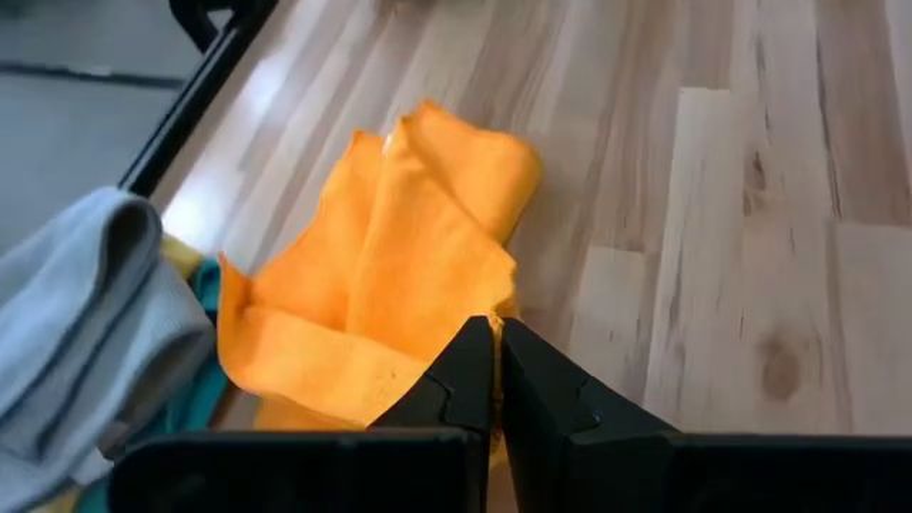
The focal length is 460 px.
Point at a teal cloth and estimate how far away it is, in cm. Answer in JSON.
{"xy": [185, 415], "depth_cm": 27.0}
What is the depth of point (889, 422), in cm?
22.1
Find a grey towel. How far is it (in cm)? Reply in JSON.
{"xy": [100, 308], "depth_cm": 24.6}
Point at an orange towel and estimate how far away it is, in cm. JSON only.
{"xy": [339, 322], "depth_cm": 28.3}
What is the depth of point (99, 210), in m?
0.256
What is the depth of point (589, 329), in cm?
27.0
